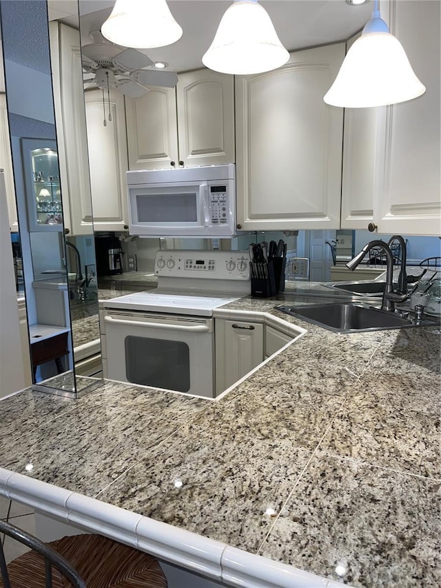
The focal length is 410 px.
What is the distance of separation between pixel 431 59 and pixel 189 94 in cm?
172

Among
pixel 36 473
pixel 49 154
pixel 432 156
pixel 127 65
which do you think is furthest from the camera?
pixel 127 65

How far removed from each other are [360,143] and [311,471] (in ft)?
6.26

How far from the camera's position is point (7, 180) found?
3.18m

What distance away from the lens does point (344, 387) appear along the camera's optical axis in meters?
1.20

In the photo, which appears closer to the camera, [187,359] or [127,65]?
[127,65]

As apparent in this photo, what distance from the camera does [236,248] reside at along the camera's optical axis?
297 centimetres

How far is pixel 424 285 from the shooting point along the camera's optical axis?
81.7 inches

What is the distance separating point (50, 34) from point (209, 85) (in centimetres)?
170

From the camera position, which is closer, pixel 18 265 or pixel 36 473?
pixel 36 473

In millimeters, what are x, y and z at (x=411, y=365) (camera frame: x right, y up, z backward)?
(636, -237, -1378)

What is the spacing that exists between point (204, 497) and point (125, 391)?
0.52 m

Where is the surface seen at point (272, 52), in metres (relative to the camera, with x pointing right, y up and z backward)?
(0.16, 0.75, -1.27)

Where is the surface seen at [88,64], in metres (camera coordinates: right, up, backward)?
(-0.67, 1.17, -2.10)

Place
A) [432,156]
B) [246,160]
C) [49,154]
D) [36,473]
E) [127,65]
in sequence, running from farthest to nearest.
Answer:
[246,160] > [127,65] > [432,156] > [49,154] > [36,473]

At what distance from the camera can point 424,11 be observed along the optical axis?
1.23m

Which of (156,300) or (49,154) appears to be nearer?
(49,154)

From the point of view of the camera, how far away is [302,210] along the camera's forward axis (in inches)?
95.7

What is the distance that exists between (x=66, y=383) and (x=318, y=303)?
1.65 metres

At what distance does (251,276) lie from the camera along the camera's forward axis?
2809 mm

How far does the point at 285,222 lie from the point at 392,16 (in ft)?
4.03

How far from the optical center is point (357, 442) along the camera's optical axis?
2.93ft

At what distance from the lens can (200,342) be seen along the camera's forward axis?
2502mm
